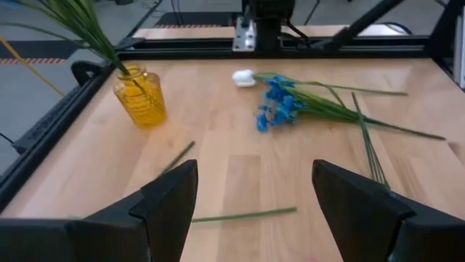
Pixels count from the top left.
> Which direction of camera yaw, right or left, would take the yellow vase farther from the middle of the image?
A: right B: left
A
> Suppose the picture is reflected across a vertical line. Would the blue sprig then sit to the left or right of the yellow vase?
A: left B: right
A
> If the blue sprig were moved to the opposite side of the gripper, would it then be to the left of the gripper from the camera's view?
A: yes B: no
A
